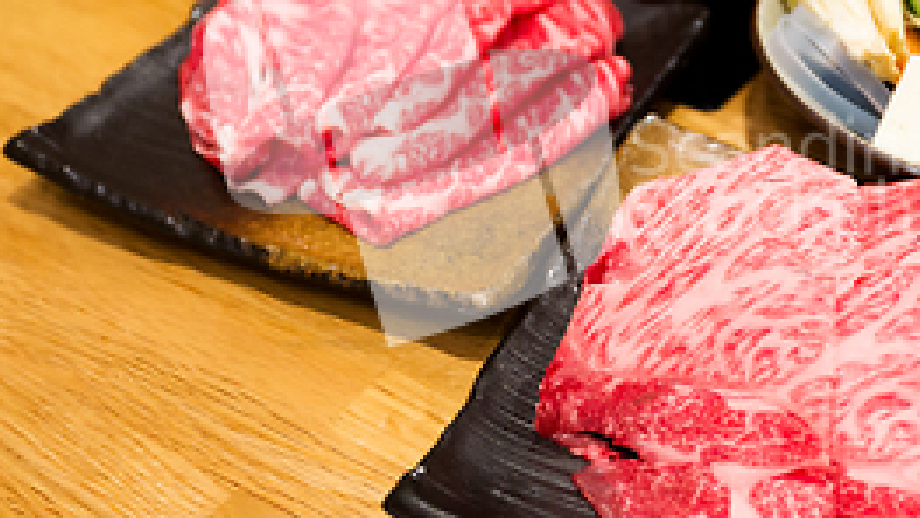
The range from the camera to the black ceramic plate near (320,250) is 60 centimetres.
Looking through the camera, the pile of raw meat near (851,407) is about 51 centimetres away.
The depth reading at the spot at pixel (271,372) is 58 centimetres.
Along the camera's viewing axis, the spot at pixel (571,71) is 66 centimetres out.
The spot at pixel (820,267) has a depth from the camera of 55 centimetres.
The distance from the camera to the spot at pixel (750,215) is 57 centimetres.
